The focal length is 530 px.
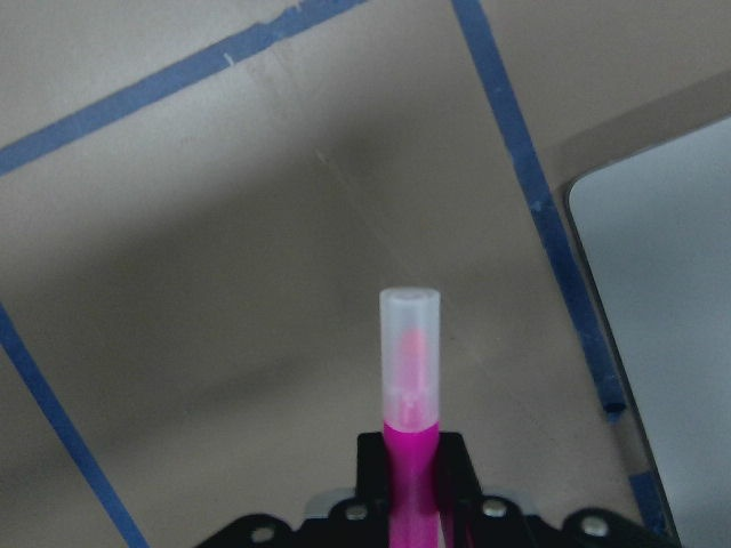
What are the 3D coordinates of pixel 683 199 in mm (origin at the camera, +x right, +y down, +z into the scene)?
(119, -28, 206)

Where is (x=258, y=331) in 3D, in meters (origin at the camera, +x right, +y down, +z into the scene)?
(-0.051, 0.026, 0.233)

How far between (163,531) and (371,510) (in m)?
0.20

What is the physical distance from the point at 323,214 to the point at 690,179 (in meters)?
0.14

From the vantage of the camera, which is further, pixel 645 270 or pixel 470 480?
pixel 645 270

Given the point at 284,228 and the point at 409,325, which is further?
the point at 284,228

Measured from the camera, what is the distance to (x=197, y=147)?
0.21 meters

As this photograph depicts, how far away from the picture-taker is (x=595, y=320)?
0.734ft

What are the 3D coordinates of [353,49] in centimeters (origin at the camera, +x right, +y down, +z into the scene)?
(-0.8, -8.3, 19.8)

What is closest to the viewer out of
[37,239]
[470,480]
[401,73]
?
[470,480]

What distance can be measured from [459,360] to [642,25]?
14.7 centimetres

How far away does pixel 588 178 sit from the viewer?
204 mm

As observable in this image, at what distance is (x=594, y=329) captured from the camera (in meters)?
0.23

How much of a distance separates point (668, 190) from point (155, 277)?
0.21 meters

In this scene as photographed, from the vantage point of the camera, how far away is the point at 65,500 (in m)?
0.26

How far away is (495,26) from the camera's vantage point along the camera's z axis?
0.20 m

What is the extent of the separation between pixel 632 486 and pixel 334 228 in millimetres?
183

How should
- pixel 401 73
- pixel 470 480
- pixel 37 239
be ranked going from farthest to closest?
pixel 37 239
pixel 401 73
pixel 470 480

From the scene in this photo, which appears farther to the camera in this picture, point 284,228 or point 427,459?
point 284,228

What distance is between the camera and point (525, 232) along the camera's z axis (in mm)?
214

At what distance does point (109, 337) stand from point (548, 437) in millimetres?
202

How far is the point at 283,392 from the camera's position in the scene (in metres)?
0.24

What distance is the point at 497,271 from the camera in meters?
0.22
